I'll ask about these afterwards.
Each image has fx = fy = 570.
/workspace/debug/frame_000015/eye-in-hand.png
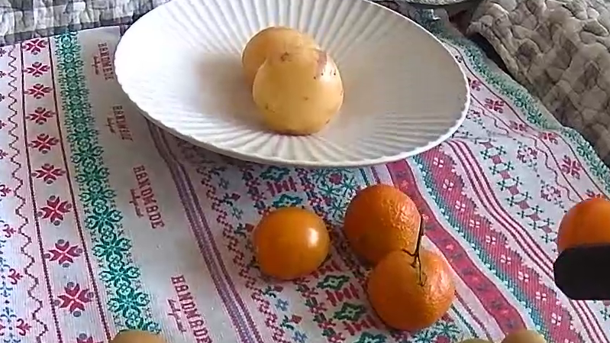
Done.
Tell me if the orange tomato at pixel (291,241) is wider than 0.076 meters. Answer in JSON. {"estimate": false}
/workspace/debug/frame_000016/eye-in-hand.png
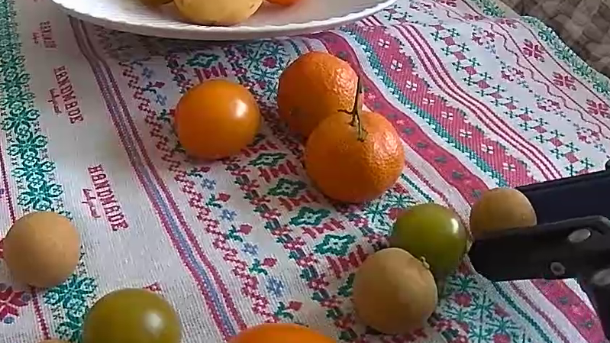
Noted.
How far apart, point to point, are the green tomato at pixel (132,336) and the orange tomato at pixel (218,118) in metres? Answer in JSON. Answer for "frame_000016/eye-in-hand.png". {"estimate_m": 0.103}
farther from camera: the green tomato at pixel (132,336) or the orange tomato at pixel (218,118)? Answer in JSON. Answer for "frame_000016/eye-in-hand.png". {"estimate": "orange tomato"}
